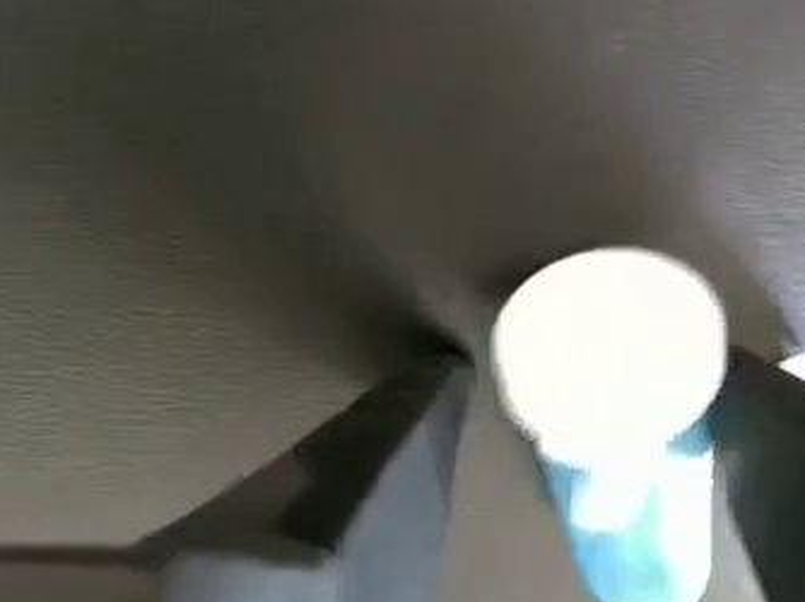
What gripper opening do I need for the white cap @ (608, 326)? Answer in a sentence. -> The breadth of the white cap @ (608, 326) is about 2.8 centimeters.
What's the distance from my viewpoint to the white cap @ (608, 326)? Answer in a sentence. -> The white cap @ (608, 326) has a depth from the camera of 8.8 centimeters.
